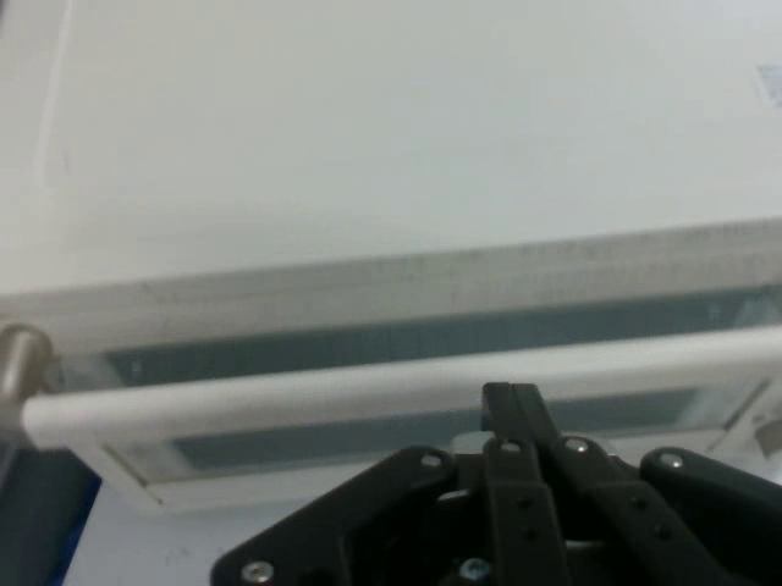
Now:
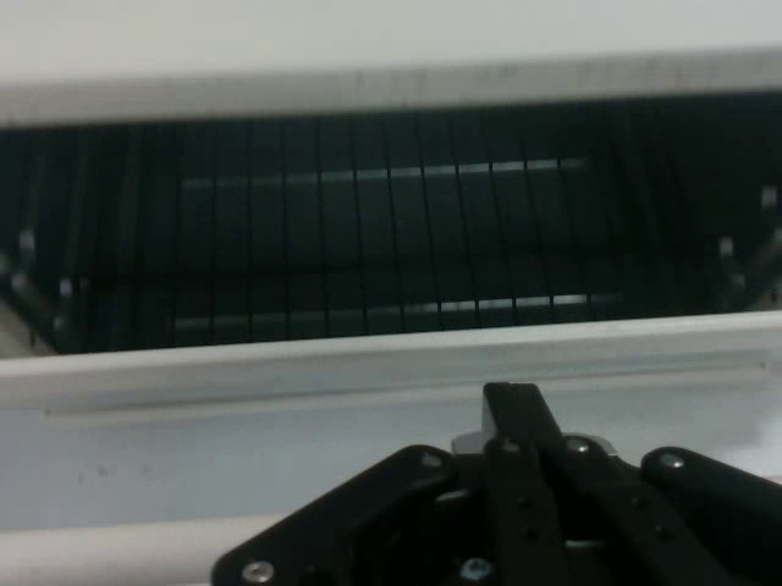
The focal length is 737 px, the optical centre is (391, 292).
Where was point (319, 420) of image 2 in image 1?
hidden
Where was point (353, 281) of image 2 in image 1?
hidden
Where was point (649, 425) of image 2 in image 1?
hidden
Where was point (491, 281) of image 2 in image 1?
hidden
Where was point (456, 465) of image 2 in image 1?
on the gripper
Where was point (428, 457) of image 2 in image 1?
on the gripper
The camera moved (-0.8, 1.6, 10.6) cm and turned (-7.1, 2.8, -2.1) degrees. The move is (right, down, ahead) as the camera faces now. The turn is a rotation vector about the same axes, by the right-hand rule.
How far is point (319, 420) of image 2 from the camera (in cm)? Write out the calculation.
Same point in image 1: hidden, so can't triangulate
Depth by eye ≈ 44.6 cm
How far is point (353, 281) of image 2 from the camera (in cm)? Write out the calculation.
Same point in image 1: hidden, so can't triangulate
Depth by eye ≈ 46.7 cm
